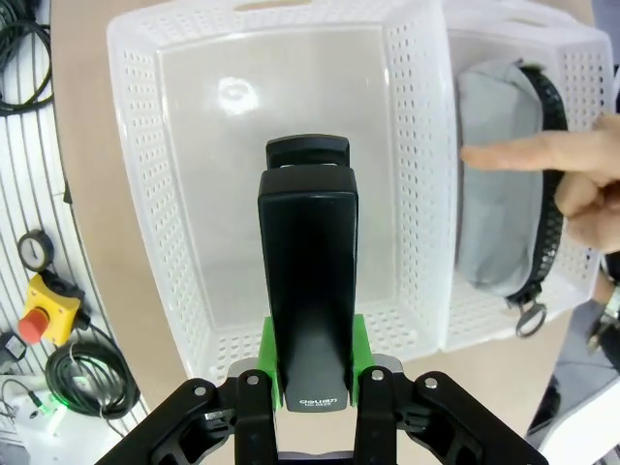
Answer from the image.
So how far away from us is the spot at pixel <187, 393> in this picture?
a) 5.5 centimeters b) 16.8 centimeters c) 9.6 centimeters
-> c)
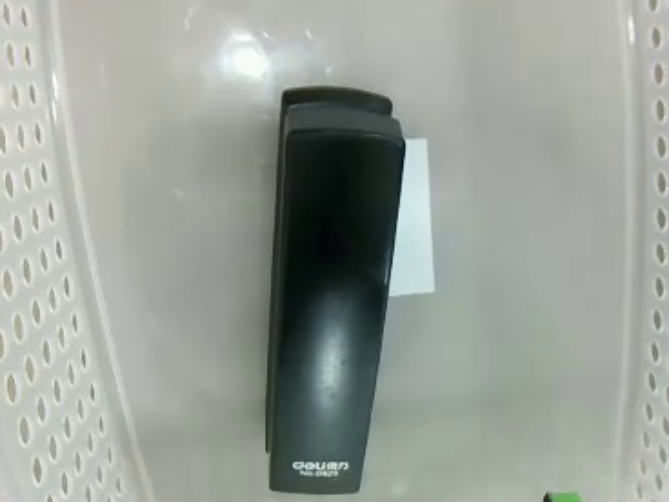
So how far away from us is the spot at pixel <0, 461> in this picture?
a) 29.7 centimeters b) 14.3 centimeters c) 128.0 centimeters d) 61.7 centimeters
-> b)
